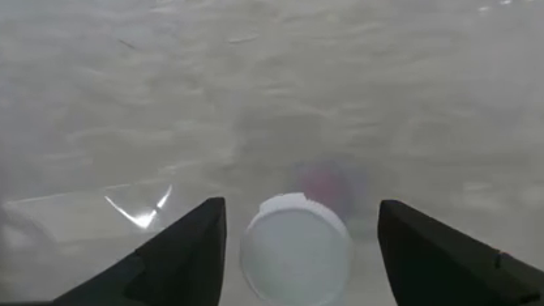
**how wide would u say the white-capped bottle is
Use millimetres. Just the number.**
29

